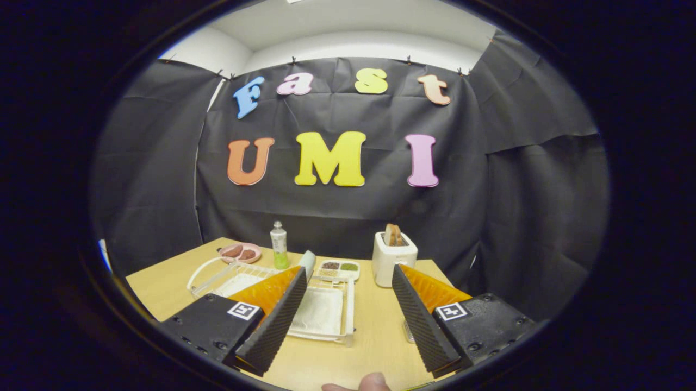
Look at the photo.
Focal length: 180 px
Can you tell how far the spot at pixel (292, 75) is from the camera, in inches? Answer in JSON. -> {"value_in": 30.6}
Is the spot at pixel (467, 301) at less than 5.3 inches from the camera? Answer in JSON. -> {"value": true}
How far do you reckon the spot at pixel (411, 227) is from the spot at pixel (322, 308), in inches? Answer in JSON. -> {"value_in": 24.7}
